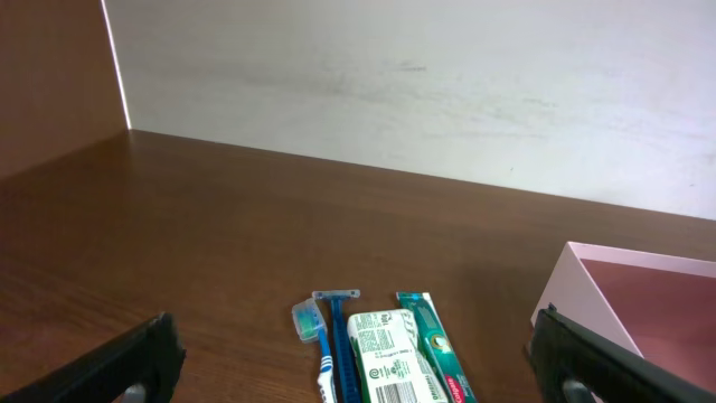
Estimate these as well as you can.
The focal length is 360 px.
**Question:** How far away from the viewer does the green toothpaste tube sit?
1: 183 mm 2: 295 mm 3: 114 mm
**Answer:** 2

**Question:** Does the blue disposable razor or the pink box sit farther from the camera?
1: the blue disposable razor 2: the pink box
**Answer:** 2

